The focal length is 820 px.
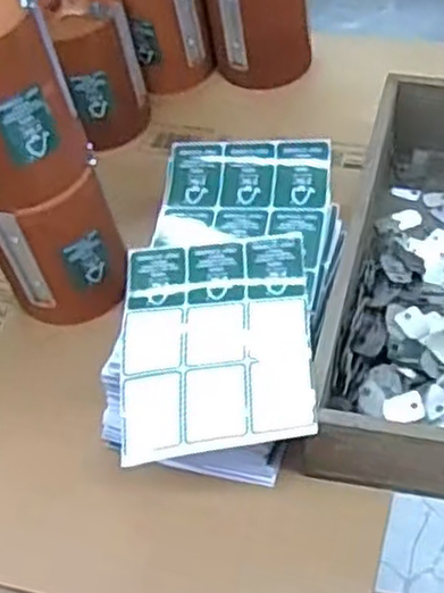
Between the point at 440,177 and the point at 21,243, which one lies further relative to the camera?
the point at 440,177

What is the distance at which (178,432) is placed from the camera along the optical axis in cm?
41.5

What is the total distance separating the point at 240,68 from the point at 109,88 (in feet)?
0.37

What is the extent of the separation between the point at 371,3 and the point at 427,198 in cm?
29.8

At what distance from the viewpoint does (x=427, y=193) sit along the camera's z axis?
0.57 metres

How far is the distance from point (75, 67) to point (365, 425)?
13.86 inches

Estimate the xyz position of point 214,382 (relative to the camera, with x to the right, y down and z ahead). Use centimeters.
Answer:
(-0.4, 4.5, 42.6)

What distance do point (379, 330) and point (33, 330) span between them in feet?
0.78

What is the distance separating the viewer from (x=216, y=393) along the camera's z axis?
1.383 ft

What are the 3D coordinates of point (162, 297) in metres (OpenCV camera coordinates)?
(-0.033, 0.001, 0.472)

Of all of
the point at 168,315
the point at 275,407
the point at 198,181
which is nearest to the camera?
the point at 275,407

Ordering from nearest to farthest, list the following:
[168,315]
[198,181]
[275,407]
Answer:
[275,407], [168,315], [198,181]

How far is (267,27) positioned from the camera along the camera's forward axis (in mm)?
646

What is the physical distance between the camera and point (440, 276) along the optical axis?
0.51m

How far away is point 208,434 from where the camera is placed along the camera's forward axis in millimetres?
411

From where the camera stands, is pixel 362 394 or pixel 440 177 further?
pixel 440 177

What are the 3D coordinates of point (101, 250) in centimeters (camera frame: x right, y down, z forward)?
(-7.4, -2.8, 52.3)

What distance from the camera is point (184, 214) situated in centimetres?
51.8

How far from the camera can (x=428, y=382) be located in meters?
0.43

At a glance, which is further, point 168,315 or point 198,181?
point 198,181

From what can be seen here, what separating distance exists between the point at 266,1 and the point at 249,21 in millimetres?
20

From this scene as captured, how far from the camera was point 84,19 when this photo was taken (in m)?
0.61

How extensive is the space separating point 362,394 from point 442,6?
487 millimetres
